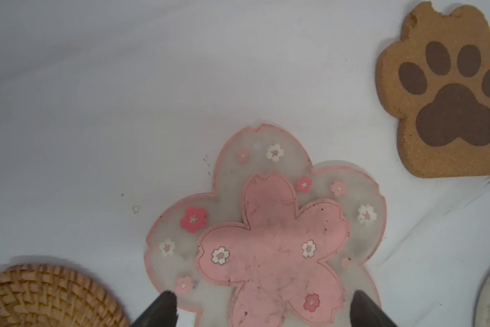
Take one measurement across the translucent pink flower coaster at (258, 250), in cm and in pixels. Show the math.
Actual span ≈ 13.9 cm
Edge pixels: (148, 247), (363, 265)
Span in the image = √((363 - 148)² + (265 - 247)²) = 216 px
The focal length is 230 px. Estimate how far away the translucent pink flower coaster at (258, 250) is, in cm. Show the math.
Depth = focal length × actual span / span in the image = 230 × 13.9 / 216 = 14.8 cm
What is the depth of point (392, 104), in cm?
16.2
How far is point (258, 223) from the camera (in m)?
0.148
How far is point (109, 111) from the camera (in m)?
0.138
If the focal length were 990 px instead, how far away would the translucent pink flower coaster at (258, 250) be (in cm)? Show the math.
Depth = focal length × actual span / span in the image = 990 × 13.9 / 216 = 63.7 cm
